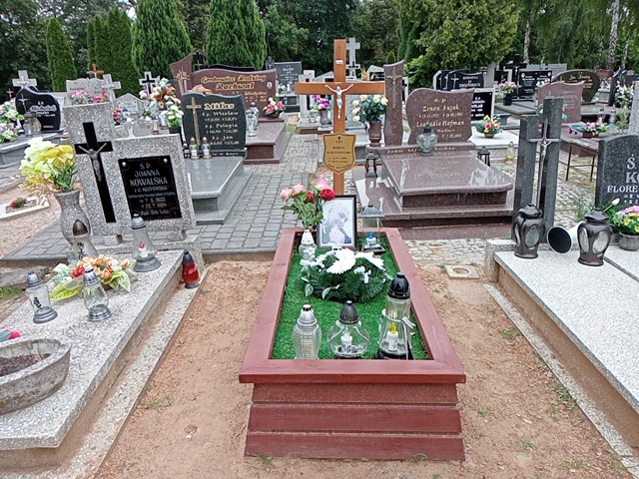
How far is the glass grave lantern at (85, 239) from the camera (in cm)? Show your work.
Endpoints: (77, 219), (88, 256)
Real span ≈ 24.2 cm
Span in the image = √((88 - 77)² + (256 - 219)²) = 39 px
Focal length ≈ 520 px
Distance = focal length · real span / span in the image = 520 · 24.2 / 39 = 322.7 cm
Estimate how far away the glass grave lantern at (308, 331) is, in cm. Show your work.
Endpoints: (307, 303), (307, 359)
Real span ≈ 21.8 cm
Span in the image = 359 - 303 = 56 px
Distance = focal length · real span / span in the image = 520 · 21.8 / 56 = 202.4 cm
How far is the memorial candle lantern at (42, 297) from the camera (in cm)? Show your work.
Endpoints: (33, 271), (46, 322)
Real span ≈ 29.1 cm
Span in the image = √((46 - 33)² + (322 - 271)²) = 53 px
Distance = focal length · real span / span in the image = 520 · 29.1 / 53 = 285.5 cm
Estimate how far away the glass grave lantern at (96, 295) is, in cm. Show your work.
Endpoints: (87, 268), (101, 321)
Real span ≈ 29.5 cm
Span in the image = √((101 - 87)² + (321 - 268)²) = 55 px
Distance = focal length · real span / span in the image = 520 · 29.5 / 55 = 278.9 cm
